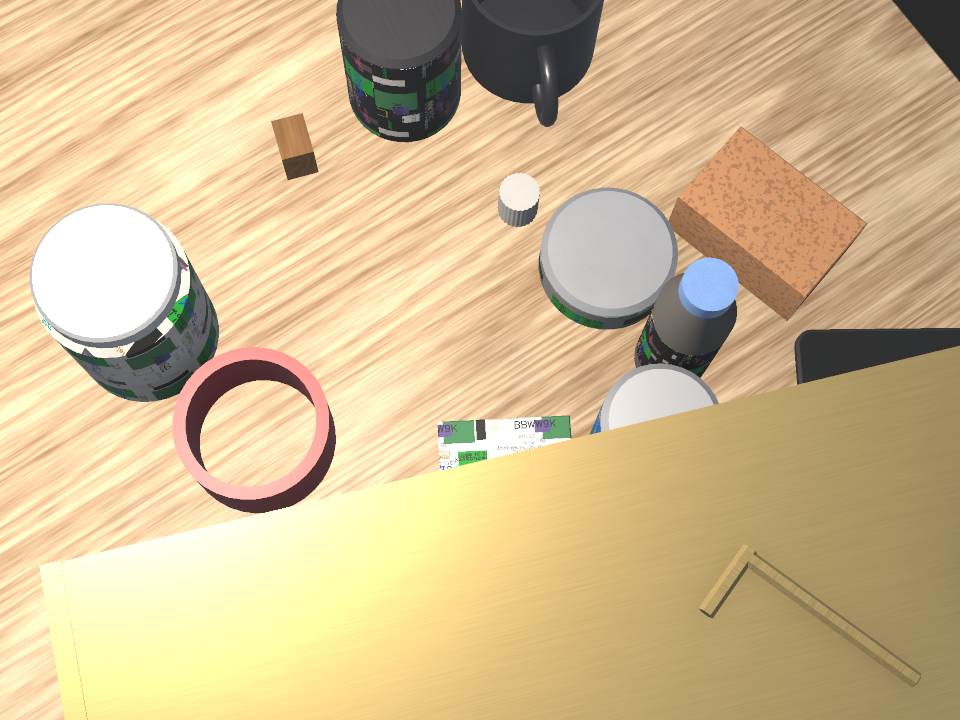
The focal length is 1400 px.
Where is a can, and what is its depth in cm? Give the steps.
Position in the image: (402, 64)
Edge pixels: (345, 71), (460, 71)
Size in the image = 460 - 345 = 115 px
Physical size: about 7.0 cm
Distance from the camera = focal length * physical size / size in the image = 1400 * 7.0 / 115 = 85.2 cm
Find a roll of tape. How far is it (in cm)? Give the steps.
Position in the image: (227, 379)
Edge pixels: (180, 458), (327, 403)
Size in the image = sqrt((327 - 180)^2 + (458 - 403)^2) = 157 px
Physical size: about 9.0 cm
Distance from the camera = focal length * physical size / size in the image = 1400 * 9.0 / 157 = 80.3 cm
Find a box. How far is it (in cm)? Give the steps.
Position in the image: (765, 222)
Edge pixels: (700, 172), (827, 272)
Size in the image = sqrt((827 - 700)^2 + (272 - 172)^2) = 162 px
Physical size: about 9.8 cm
Distance from the camera = focal length * physical size / size in the image = 1400 * 9.8 / 162 = 84.7 cm
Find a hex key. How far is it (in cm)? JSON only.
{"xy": [809, 605], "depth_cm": 51.1}
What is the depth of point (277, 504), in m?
0.832
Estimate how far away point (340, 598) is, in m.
0.514
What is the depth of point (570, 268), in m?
0.859
